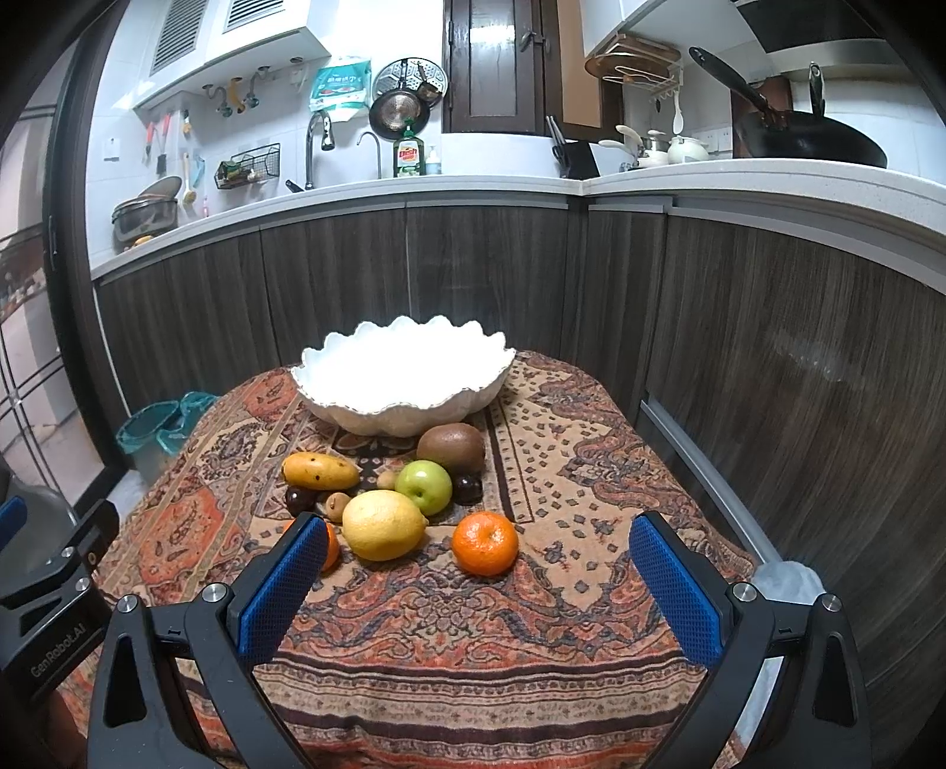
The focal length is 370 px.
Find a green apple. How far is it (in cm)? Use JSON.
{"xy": [425, 481], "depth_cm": 28.7}
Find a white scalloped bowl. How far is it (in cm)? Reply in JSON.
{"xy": [405, 377], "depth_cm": 52.3}
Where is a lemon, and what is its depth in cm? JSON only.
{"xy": [382, 524], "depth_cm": 23.6}
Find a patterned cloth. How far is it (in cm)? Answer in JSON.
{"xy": [408, 661], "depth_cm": 18.5}
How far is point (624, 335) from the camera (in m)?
0.66
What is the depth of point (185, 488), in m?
0.30
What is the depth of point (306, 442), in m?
0.39
